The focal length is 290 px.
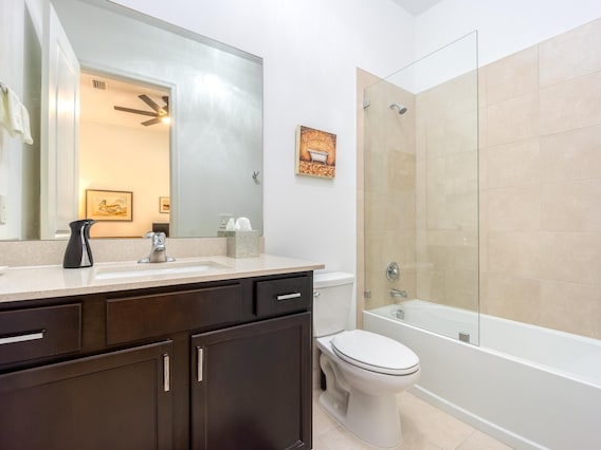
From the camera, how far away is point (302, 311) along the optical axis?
120 cm

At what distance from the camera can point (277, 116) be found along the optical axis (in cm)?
174

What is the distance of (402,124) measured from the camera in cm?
224

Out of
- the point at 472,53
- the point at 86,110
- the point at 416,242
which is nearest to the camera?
the point at 86,110

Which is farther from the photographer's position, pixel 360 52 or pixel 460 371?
pixel 360 52

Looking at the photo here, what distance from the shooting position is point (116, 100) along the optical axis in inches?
50.9

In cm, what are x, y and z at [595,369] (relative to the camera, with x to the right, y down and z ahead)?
(156, 76, 150)

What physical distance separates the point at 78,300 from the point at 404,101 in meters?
2.32

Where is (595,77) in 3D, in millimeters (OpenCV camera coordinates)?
(1642, -822, 1581)

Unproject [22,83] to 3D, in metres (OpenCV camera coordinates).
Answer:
(-1.08, -0.55, 1.13)

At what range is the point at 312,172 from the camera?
1.86 meters

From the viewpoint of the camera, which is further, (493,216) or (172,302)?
(493,216)

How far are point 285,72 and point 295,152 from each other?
49 cm

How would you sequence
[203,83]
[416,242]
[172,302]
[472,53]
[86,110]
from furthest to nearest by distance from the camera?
[416,242]
[472,53]
[203,83]
[86,110]
[172,302]

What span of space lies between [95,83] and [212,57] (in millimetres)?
579

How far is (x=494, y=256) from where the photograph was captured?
1993 mm

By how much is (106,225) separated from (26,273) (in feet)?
1.06

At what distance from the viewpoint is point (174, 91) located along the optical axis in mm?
1420

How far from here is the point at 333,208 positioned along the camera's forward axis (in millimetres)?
2000

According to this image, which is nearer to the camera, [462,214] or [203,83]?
[203,83]

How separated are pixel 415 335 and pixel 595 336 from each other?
0.93 m

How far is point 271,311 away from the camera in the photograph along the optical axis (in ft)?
3.61

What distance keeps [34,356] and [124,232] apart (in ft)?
2.18
